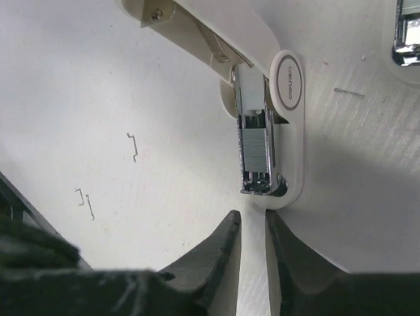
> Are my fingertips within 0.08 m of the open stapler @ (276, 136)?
Yes
